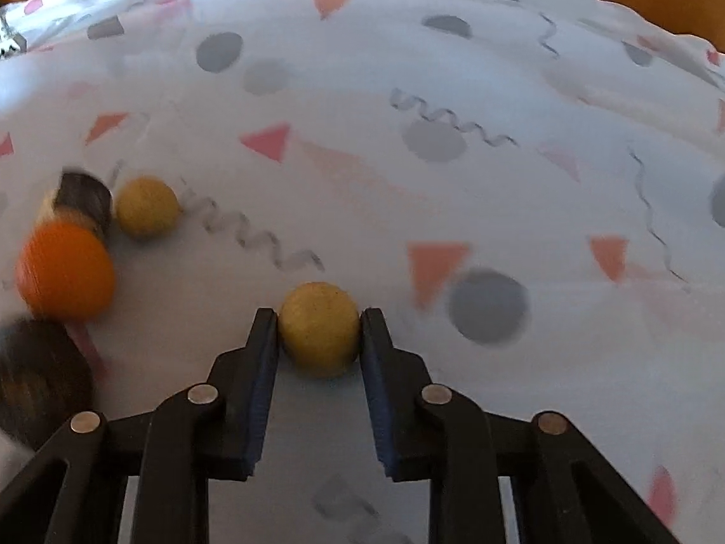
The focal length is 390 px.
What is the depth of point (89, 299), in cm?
11.2
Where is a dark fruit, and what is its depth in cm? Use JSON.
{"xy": [33, 383], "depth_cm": 8.8}
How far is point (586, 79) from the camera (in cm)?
18.0
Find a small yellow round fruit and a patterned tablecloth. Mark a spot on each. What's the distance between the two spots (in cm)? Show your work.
Small yellow round fruit: at (319, 336), depth ≈ 10.4 cm
Patterned tablecloth: at (454, 167), depth ≈ 16.3 cm
Gap across the image ≈ 8.0 cm
Depth gap = 16.3 - 10.4 = 5.9 cm
Total distance = √(gap across the image² + depth gap²) = √(8.0² + 5.9²) = 9.9 cm
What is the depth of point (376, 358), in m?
0.091
